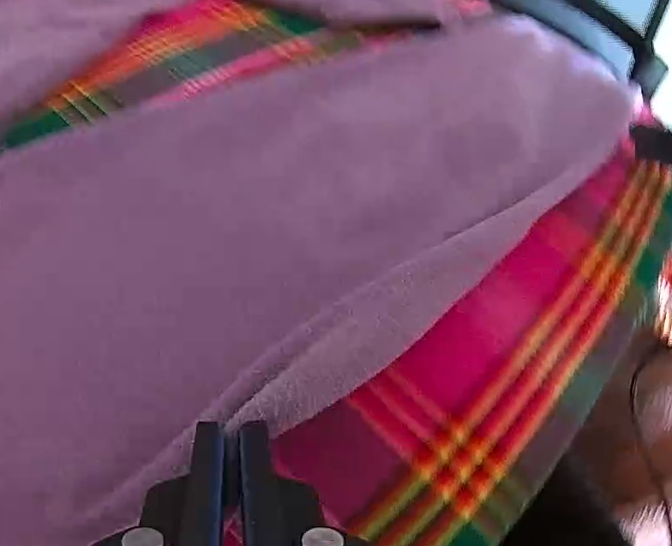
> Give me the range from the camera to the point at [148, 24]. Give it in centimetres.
27 centimetres
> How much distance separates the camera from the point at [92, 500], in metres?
0.13 metres
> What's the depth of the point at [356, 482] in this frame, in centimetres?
16 centimetres
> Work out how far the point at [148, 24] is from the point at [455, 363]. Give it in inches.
10 inches
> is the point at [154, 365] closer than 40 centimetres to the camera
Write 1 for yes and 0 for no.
1
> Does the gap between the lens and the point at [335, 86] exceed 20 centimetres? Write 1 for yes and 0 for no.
1
